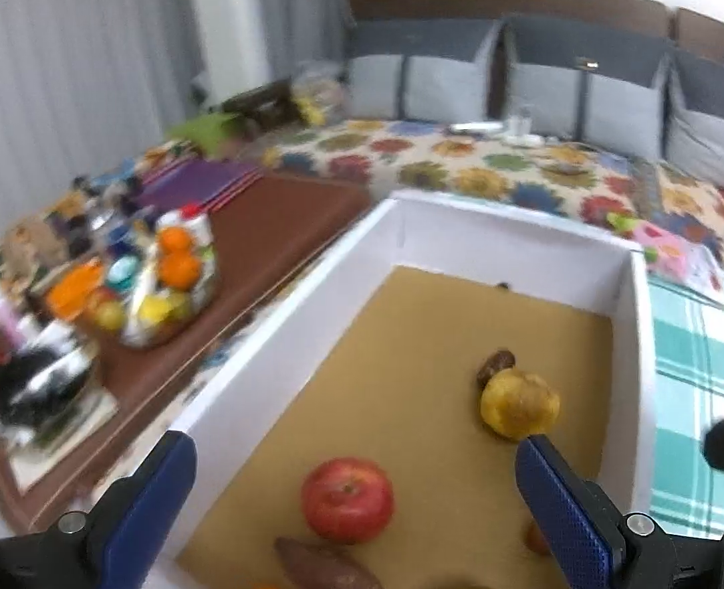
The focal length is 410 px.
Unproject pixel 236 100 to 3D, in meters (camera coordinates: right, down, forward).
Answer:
(-0.420, -0.668, 1.254)

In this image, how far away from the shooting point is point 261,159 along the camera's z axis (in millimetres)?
1245

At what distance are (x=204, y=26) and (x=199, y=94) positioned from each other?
2.544ft

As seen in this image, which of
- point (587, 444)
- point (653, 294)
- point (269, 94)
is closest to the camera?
point (587, 444)

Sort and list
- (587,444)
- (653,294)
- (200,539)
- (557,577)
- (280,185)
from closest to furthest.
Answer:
(557,577) → (200,539) → (587,444) → (653,294) → (280,185)

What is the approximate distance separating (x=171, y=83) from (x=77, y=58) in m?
0.80

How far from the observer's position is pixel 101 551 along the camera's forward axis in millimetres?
55

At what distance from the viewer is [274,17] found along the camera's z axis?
1.41 m

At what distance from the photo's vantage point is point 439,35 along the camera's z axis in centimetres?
125.6

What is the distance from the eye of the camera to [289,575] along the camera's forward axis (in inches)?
9.41

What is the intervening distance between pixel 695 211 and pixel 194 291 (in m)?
1.19

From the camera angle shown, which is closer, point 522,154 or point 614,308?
point 614,308

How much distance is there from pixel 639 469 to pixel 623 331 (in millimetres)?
197

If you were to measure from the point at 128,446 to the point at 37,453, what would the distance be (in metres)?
0.14

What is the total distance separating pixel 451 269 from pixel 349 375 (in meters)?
0.21

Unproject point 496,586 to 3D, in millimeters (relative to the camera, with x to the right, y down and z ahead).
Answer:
(101, 212, 236)

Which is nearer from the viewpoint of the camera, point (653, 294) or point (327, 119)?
point (653, 294)

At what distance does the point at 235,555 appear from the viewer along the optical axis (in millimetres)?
268

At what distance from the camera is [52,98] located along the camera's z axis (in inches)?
72.19

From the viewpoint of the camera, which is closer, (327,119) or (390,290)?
(390,290)

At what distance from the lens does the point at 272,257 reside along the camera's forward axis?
74.8 centimetres

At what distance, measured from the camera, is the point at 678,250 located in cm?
47.5

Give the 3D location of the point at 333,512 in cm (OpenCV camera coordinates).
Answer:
(-1.9, 14.6, 25.0)
